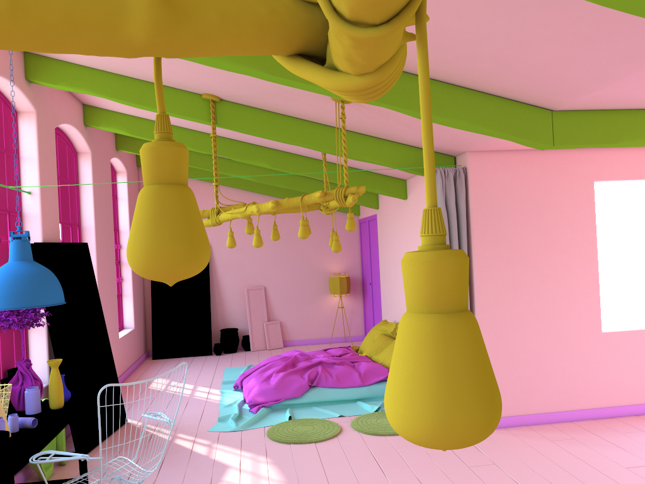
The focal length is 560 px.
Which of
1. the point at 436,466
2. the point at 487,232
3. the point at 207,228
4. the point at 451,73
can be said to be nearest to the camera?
the point at 451,73

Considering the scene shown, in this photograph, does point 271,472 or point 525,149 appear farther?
point 525,149

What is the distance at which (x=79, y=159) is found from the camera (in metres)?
7.92

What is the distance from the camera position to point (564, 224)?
6016 mm

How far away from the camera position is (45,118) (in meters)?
6.16

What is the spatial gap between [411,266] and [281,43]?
0.38m

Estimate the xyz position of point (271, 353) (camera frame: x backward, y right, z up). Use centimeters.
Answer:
(-1095, -99, -205)

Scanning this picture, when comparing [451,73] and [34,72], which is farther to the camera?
[34,72]

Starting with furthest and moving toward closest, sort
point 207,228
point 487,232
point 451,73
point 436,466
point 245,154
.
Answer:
point 207,228, point 245,154, point 487,232, point 436,466, point 451,73

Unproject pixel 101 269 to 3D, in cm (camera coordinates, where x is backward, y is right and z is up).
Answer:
(-814, -323, -31)

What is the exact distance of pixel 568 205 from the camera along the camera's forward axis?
602 centimetres

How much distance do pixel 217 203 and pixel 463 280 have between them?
554cm

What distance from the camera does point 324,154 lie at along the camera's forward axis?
20.6 ft

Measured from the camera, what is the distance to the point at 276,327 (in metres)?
11.5

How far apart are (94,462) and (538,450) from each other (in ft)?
14.0

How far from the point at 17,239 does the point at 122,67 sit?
8.02 ft

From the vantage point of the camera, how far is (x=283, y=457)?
5.37 m

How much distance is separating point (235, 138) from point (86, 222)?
243 centimetres

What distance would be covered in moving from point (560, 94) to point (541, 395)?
3.43m

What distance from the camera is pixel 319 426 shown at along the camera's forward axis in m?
6.17

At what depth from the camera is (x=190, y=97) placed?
5.84 metres

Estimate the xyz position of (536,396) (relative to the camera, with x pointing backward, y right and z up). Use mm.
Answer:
(-5955, 2286, -1573)

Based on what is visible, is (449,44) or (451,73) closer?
(449,44)
